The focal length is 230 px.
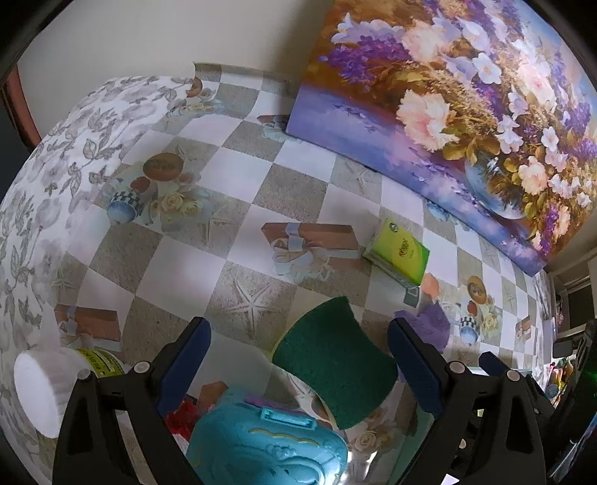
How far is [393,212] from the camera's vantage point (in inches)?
10.02

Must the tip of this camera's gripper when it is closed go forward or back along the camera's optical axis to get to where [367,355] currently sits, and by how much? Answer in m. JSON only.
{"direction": "forward", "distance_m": 0.030}

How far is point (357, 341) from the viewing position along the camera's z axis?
16.3 centimetres

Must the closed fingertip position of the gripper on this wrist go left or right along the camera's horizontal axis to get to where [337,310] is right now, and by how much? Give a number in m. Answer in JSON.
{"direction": "right", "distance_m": 0.031}

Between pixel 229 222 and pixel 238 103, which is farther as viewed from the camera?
pixel 238 103

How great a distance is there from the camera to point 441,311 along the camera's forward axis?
198 mm

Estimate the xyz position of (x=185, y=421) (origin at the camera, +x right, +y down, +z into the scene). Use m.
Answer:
(-0.085, 0.125, 0.124)

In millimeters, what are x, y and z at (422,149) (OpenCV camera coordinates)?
(155, -132, 231)

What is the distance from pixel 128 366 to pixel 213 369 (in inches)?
3.15

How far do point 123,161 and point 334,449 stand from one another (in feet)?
1.097

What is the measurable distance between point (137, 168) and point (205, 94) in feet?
0.535

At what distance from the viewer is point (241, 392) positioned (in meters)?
0.145

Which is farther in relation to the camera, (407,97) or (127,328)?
(407,97)

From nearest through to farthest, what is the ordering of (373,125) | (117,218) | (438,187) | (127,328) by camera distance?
(127,328)
(117,218)
(373,125)
(438,187)

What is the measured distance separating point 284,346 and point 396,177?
24.8cm

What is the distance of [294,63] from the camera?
0.220m

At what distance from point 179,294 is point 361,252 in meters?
0.175

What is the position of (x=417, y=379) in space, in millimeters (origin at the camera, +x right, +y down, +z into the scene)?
(51, 52, 77)

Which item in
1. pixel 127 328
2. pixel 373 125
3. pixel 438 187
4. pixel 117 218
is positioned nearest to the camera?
pixel 127 328

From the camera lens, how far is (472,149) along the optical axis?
0.204 meters

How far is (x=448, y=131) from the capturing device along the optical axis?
202 millimetres

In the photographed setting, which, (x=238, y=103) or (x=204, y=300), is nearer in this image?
(x=204, y=300)

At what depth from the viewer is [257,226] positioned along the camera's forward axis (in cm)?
21.0

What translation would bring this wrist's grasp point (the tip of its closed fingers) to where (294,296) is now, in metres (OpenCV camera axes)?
(-0.003, 0.000, 0.064)

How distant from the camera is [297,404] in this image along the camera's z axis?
0.162 meters

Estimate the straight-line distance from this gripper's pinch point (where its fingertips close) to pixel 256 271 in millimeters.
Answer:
76

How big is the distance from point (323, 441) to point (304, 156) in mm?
270
